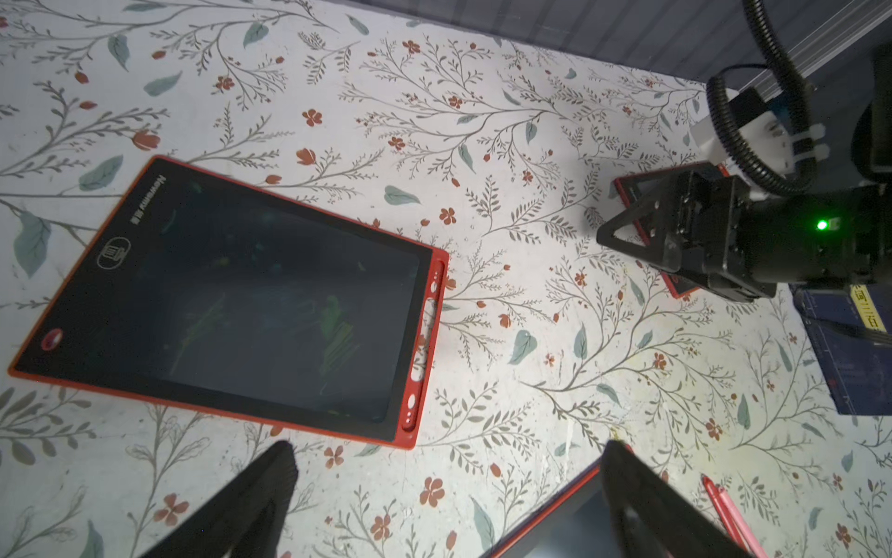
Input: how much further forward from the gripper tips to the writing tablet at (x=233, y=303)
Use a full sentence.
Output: Moving straight along its axis, the tool tip reaches the level of the writing tablet at (x=233, y=303) after 11.3 cm.
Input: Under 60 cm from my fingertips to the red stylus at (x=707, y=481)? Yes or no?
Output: Yes.
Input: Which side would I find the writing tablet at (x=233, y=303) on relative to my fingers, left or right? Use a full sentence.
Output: To reach the writing tablet at (x=233, y=303), the hand has to go left.
